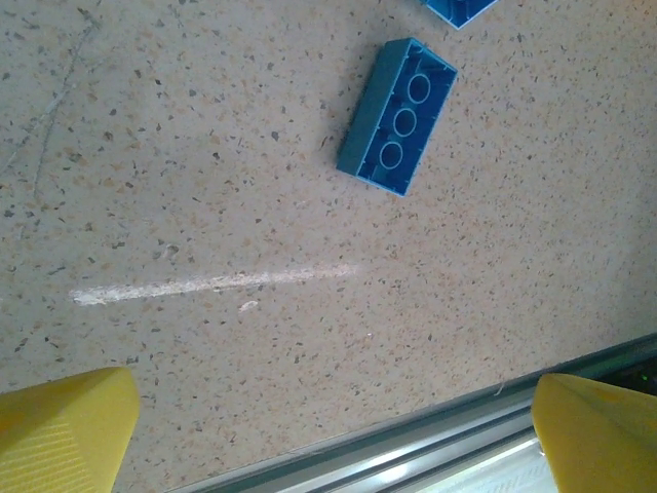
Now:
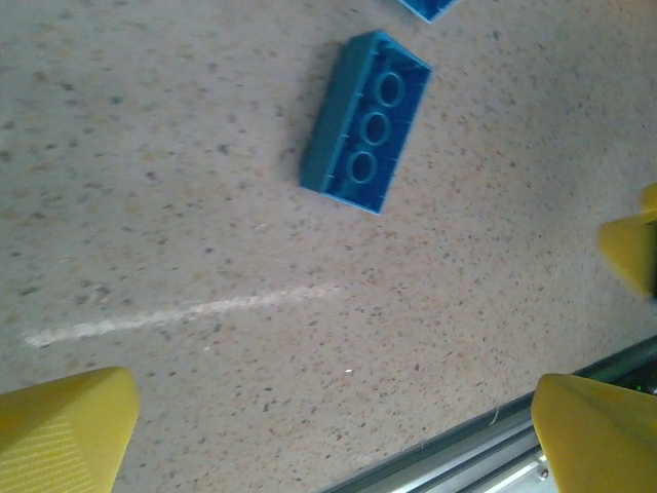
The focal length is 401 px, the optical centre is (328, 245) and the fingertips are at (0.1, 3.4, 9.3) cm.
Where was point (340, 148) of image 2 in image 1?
[372, 138]
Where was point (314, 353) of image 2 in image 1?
[340, 316]
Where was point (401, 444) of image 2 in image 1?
[412, 405]
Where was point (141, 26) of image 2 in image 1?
[215, 32]
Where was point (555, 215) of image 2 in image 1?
[569, 206]
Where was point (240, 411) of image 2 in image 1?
[275, 360]
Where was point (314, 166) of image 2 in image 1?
[350, 153]
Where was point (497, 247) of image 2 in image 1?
[510, 232]
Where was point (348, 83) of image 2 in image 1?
[383, 82]
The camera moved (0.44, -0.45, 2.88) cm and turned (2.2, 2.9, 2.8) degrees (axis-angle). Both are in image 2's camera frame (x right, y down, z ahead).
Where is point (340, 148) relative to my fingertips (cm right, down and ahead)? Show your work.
In image 1: (372, 138)
Lens distortion: small
With the camera's turn undone = (372, 138) rotated by (-2.2, -2.9, -2.8) degrees = (346, 153)
Parallax in x = 346 - 340 = 6 px, too small to triangulate
Depth ≈ 15.0 cm
Right of the camera = (x - centre x) × depth / focal length = (340 - 328) × 15.0 / 401 = 0.4 cm
Down from the camera = (y - centre y) × depth / focal length = (148 - 245) × 15.0 / 401 = -3.6 cm
Offset = (right, down, depth) - fingertips = (0.4, -3.6, 15.0) - (0.1, 3.4, 9.3) = (0.3, -7.0, 5.7) cm
Between the fingers? no
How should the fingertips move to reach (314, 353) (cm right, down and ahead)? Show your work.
In image 1: (340, 316)
Lens distortion: small
With the camera's turn undone = (340, 316) rotated by (-2.2, -2.9, -2.8) degrees = (324, 332)
Parallax in y = 332 - 353 = -21 px
Pixels from centre = 332 - 245 = 87 px
Depth = (focal length × move down - pixels from centre × move ahead) / parallax = (401 × (-0.45) - 87 × 2.88) / (-21) = (-180.45 - 250.56) / (-21) = -431.01 / (-21) = 20.5 cm
Right of the camera = (x - centre x) × depth / focal length = (314 - 328) × 20.5 / 401 = -0.7 cm
Down from the camera = (y - centre y) × depth / focal length = (353 - 245) × 20.5 / 401 = 5.5 cm
Offset = (right, down, depth) - fingertips = (-0.7, 5.5, 20.5) - (0.1, 3.4, 9.3) = (-0.8, 2.1, 11.2) cm
Between the fingers? no
